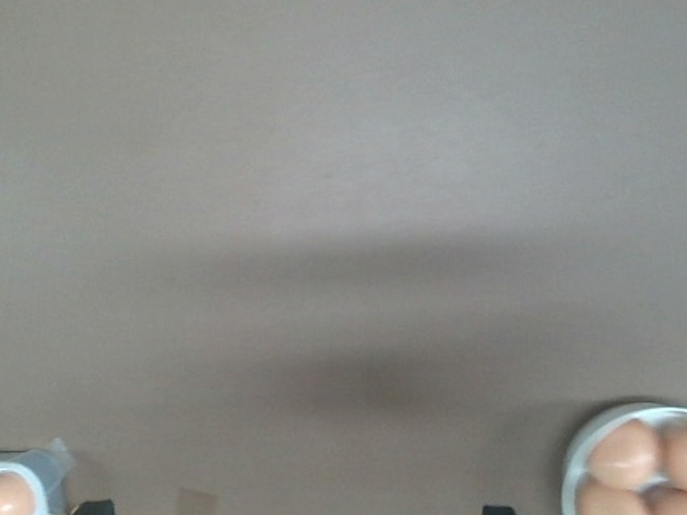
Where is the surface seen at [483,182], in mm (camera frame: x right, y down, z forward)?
(92, -49, 411)

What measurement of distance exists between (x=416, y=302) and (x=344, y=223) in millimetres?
72

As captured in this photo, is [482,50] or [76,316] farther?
[76,316]

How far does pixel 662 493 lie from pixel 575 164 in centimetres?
22.1

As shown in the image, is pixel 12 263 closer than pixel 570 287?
No

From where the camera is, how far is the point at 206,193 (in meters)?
0.430

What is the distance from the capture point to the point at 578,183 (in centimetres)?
40.5

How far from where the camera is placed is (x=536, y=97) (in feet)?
1.323

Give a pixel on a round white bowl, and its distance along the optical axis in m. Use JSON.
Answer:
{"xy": [572, 483], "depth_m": 0.390}

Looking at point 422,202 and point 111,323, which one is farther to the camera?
point 111,323

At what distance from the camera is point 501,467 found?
0.426 m

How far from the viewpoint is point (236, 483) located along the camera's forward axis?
0.447m

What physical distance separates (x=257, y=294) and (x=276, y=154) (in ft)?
0.316

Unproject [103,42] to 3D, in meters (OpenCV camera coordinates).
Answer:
(-0.163, -0.145, 0.428)

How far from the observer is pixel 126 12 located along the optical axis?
0.425 m

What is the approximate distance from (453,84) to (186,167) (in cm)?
18.7

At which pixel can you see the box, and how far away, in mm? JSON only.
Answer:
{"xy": [24, 459], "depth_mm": 443}

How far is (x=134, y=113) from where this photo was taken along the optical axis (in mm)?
430

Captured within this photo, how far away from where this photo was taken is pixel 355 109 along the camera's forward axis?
1.362 feet
